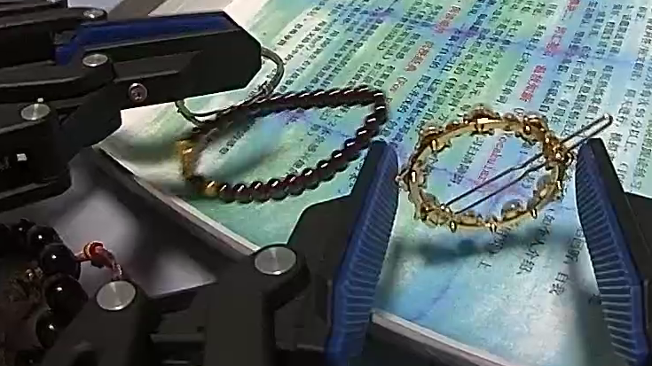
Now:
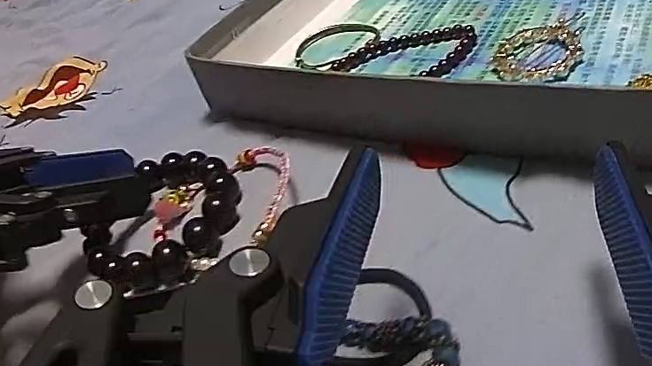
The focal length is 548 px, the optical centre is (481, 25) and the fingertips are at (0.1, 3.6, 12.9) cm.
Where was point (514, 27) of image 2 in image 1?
[459, 95]
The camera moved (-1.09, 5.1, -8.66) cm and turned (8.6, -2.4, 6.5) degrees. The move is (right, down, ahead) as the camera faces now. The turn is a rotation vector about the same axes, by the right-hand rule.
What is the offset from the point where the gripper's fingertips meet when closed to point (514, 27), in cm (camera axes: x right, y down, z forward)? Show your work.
Same point in image 1: (459, 95)
Lens distortion: small
Without the rotation = (459, 95) rotated by (-8.6, 2.4, -6.5) degrees = (495, 181)
Disparity in y = 181 - 27 = 154 px
Pixels from centre = 181 - 25 = 156 px
Depth = (focal length × move down - pixels from centre × move ahead) / disparity = (548 × 5.1 - 156 × (-8.66)) / 154 = (2794.8 - (-1350.96)) / 154 = 4145.76 / 154 = 26.9 cm
Right of the camera = (x - centre x) × depth / focal length = (514 - 481) × 26.9 / 548 = 1.6 cm
Down from the camera = (y - centre y) × depth / focal length = (27 - 25) × 26.9 / 548 = 0.1 cm
Offset = (right, down, depth) - fingertips = (1.6, 0.1, 26.9) - (0.1, 3.6, 12.9) = (1.5, -3.5, 14.0) cm
Would the fingertips close on that exact spot? no
